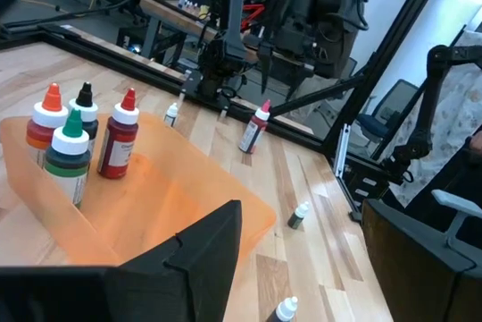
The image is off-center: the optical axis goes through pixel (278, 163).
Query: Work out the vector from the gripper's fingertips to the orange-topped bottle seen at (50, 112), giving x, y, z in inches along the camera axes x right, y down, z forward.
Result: [-9.1, -2.7, 6.7]
